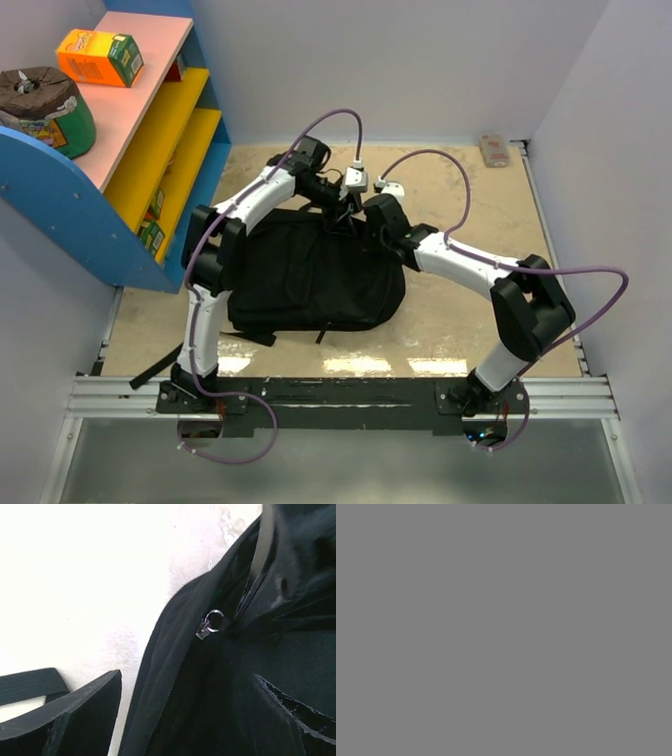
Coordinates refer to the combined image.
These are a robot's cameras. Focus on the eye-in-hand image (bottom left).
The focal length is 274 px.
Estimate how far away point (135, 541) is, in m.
0.27
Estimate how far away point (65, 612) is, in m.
0.25
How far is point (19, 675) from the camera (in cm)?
23.2
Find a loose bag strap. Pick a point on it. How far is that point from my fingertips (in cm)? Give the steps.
Where the fingertips would meet: at (183, 680), depth ≈ 14.8 cm
Loose bag strap: at (15, 689), depth ≈ 22.9 cm
Ahead = object depth - fingertip depth = 22.9 - 14.8 = 8.1 cm
Right of the fingertips ≈ -14.7 cm
Down from the fingertips ≈ 2.2 cm
Distance = sqrt(ahead^2 + right^2 + down^2) = sqrt(8.1^2 + (-14.7)^2 + 2.2^2) = 16.9 cm
